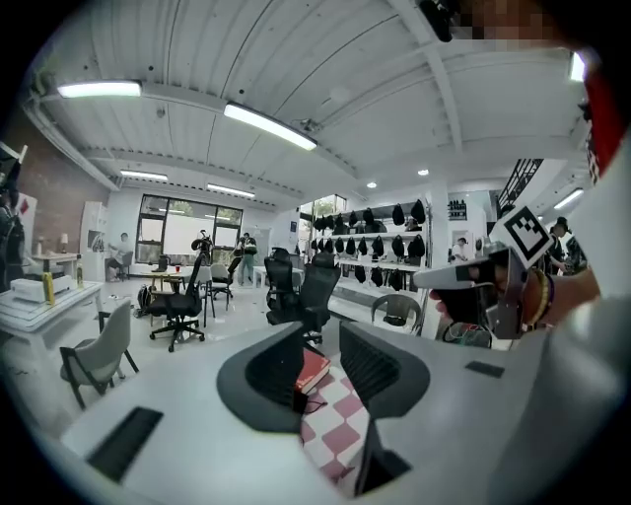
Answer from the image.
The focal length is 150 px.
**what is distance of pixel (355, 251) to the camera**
Seen from the camera, pixel (355, 251) lies at a depth of 2.242 metres.

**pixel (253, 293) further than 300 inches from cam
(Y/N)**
N

